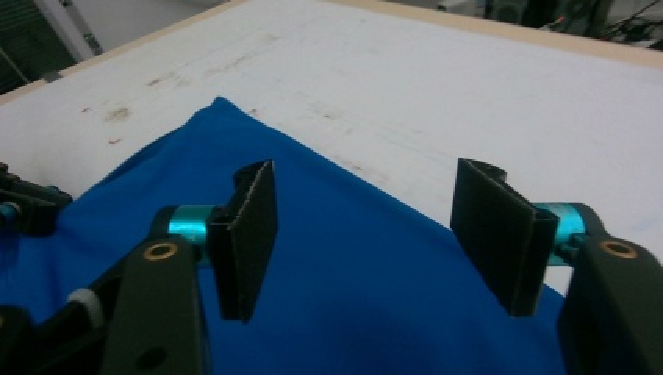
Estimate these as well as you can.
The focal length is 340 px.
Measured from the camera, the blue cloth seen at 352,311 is 0.174 m away.
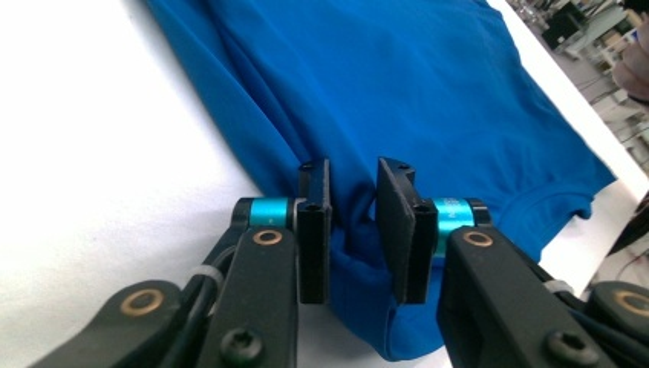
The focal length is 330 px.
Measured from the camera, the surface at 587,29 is 3.772 m away.
